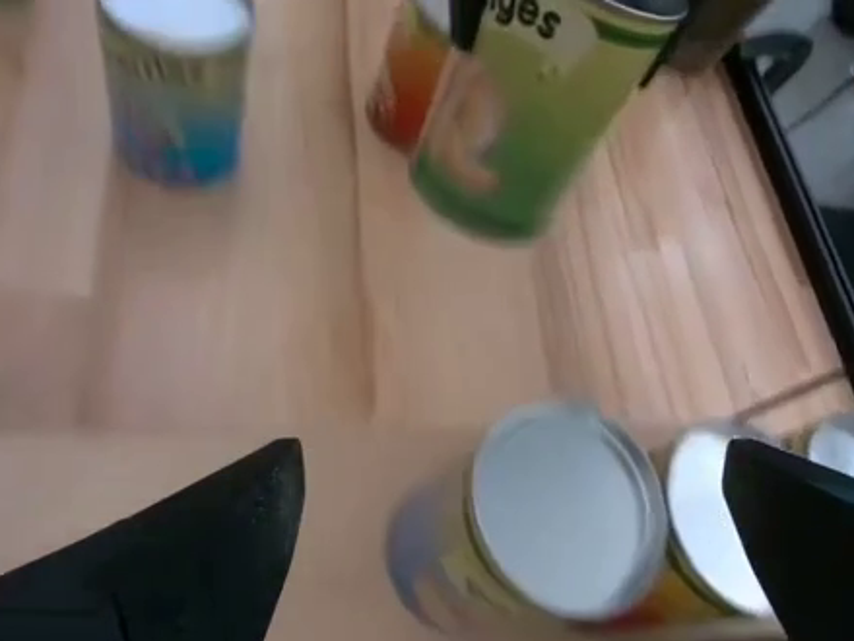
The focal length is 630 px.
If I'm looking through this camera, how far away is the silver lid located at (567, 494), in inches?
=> 7.9 in
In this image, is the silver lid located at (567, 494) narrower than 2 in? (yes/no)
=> No
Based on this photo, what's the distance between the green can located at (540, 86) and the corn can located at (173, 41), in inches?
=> 6.6 in
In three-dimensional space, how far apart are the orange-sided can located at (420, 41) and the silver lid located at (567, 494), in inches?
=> 10.8 in
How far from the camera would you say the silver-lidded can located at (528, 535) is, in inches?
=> 7.4 in
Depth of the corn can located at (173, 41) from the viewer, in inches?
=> 10.6 in
